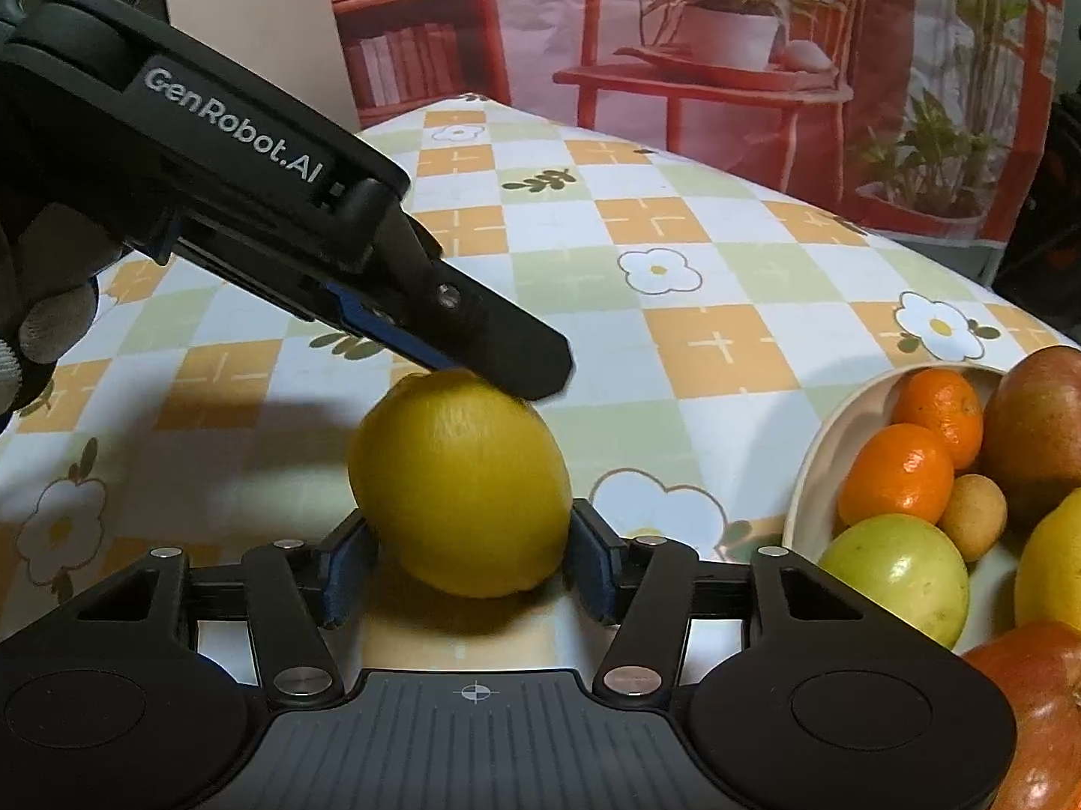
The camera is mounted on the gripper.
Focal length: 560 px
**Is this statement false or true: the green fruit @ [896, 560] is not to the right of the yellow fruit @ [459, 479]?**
false

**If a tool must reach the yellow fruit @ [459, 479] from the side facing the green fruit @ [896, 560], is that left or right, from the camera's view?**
right

